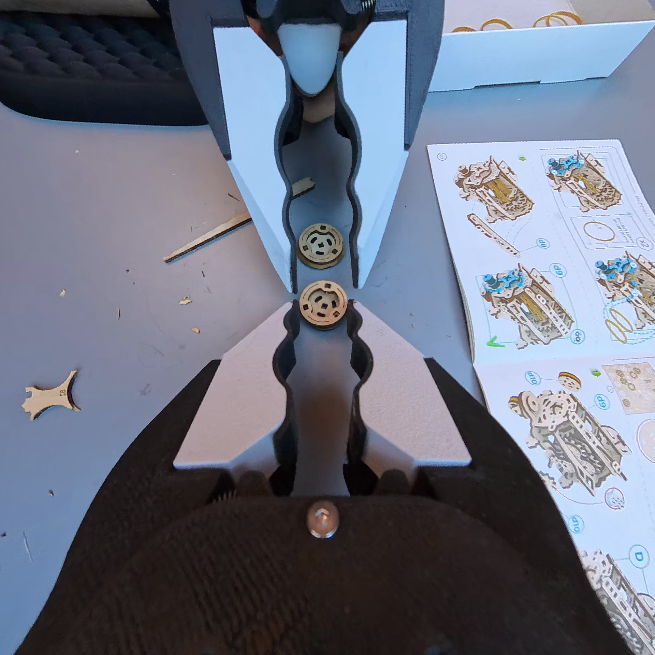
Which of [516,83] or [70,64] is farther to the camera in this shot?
[516,83]

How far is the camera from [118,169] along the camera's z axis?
17.9cm

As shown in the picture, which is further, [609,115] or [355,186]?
[609,115]

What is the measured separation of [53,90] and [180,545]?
269 millimetres

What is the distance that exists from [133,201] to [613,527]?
31.9cm

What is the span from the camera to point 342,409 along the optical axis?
14.6 centimetres

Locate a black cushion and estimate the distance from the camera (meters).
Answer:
(88, 71), 0.173 meters

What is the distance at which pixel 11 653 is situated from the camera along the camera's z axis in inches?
4.54

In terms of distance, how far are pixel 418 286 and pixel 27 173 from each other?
257 mm

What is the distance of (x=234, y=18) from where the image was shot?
98 millimetres

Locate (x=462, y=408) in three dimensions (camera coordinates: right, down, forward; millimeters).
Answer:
(37, 22, 76)

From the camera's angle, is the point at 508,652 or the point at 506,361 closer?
the point at 508,652

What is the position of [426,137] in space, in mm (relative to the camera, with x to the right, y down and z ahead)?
(70, -135, 195)

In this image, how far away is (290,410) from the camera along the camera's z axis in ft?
0.25

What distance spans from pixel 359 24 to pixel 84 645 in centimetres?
18.5

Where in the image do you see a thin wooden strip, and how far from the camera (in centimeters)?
[209, 235], 16.6 centimeters

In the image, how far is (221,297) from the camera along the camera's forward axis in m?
0.16

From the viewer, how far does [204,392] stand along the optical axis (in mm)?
82

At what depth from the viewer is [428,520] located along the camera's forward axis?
1.96 inches
